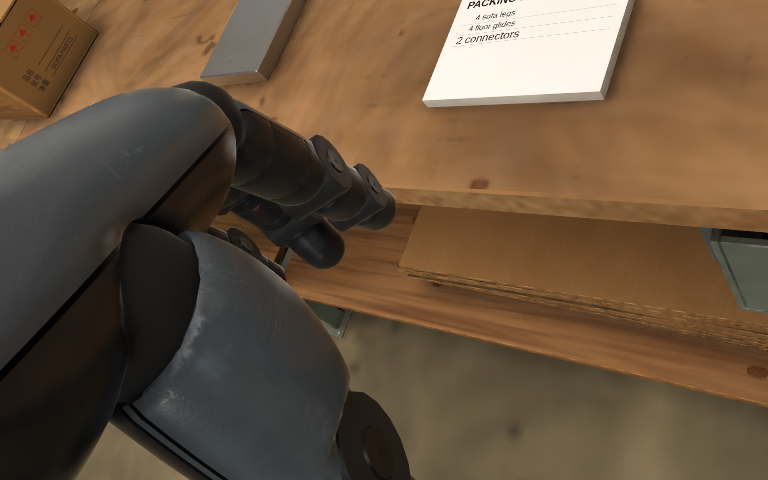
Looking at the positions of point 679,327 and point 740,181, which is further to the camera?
point 679,327

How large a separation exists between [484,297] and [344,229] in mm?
920

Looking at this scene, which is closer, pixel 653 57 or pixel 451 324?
pixel 653 57

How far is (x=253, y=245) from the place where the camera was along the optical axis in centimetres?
21.9

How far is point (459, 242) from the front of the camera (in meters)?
1.06

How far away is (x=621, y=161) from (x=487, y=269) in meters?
0.62

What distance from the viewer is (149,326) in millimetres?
81

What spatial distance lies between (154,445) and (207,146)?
0.163ft

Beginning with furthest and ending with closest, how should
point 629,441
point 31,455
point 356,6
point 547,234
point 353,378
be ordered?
point 353,378, point 629,441, point 547,234, point 356,6, point 31,455

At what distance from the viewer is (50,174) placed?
0.08 m

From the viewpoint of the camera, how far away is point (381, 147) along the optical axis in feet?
1.69

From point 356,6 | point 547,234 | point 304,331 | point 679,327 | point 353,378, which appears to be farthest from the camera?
point 353,378

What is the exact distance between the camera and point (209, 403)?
85 millimetres

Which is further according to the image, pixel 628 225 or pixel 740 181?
pixel 628 225

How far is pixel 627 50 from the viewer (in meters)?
0.42

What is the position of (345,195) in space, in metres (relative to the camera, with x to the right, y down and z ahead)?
(-0.011, -0.012, 0.181)

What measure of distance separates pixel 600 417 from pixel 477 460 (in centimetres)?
24.7

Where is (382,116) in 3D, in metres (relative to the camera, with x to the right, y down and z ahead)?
(-0.001, -0.101, 0.530)

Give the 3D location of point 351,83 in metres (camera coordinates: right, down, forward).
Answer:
(-0.029, -0.139, 0.574)

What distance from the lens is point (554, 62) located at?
436 millimetres

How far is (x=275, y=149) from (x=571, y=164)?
0.966 ft

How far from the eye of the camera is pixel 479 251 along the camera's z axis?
3.364 feet

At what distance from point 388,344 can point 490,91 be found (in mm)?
1068
